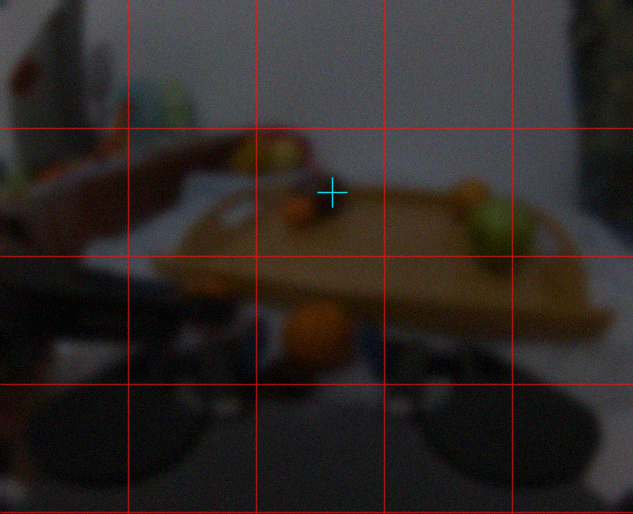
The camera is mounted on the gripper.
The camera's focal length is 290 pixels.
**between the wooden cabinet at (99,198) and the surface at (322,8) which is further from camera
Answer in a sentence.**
The surface at (322,8) is further away.

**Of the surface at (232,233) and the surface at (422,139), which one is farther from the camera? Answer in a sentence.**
The surface at (422,139) is further.

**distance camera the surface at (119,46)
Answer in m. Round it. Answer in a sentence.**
The camera is 0.78m from the surface at (119,46).

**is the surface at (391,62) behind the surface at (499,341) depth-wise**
Yes.

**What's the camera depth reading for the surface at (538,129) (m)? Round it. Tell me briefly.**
Roughly 0.52m.

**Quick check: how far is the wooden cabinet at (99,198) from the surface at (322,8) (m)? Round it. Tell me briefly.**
About 0.69m.

